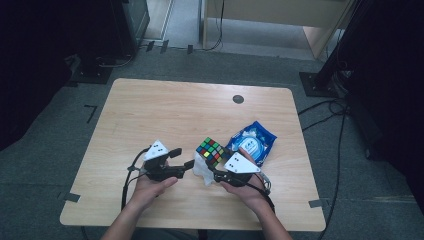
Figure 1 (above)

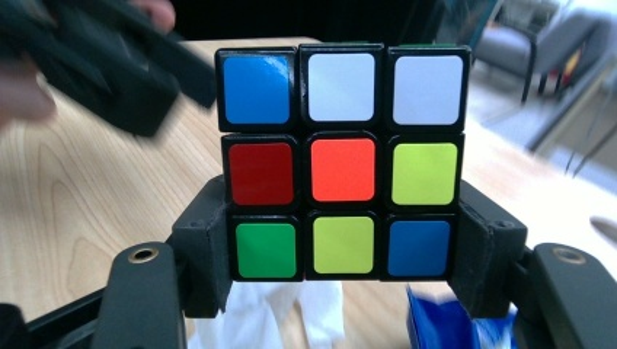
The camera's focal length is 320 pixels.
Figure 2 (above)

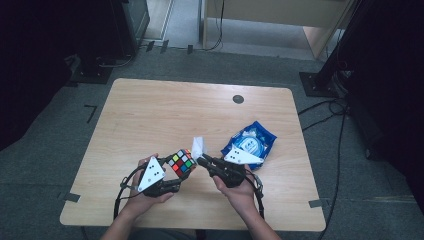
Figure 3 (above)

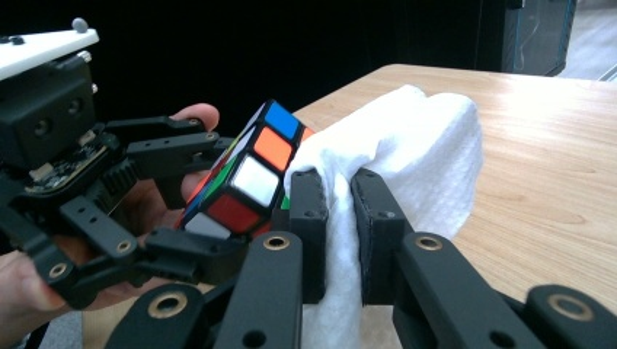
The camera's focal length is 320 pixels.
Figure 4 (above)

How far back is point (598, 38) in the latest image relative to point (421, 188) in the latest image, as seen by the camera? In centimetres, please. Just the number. 186.5
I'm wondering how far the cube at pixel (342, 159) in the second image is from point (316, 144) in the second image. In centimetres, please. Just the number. 0.7
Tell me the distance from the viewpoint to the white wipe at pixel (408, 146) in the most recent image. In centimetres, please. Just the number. 10.4
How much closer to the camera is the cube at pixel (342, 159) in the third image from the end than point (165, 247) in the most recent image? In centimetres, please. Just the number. 4.3
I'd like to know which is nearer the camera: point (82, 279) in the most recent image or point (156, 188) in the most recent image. point (82, 279) in the most recent image
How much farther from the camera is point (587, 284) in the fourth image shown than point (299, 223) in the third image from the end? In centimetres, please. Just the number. 11.4
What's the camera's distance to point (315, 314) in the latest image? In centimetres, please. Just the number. 7.9
